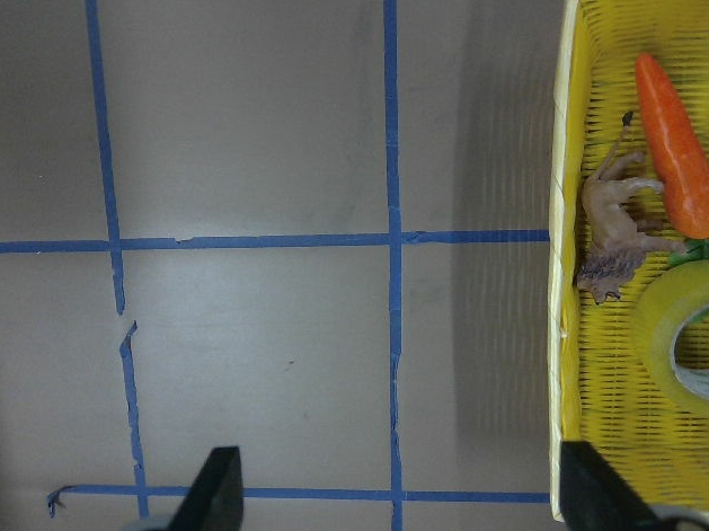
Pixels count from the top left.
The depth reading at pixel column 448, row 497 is 0.480 m.
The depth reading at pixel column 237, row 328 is 0.469 m.
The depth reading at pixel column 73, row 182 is 0.460 m.
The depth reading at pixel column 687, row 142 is 0.376 m.
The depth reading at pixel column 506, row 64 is 0.410 m.
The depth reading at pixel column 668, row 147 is 0.379 m.
